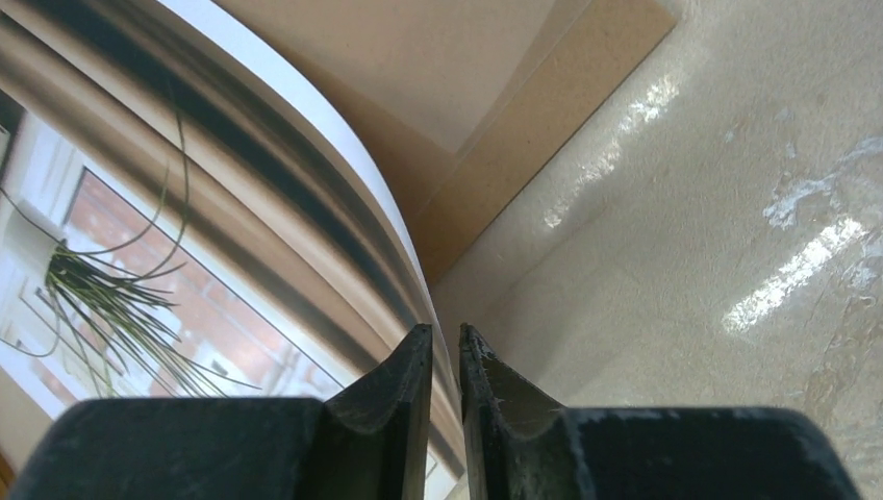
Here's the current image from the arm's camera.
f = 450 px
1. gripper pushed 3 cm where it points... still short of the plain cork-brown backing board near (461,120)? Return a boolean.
True
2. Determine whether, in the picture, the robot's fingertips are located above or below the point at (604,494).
Above
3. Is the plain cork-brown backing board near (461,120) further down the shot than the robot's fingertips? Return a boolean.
False
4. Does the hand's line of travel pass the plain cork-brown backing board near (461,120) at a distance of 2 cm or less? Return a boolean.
False
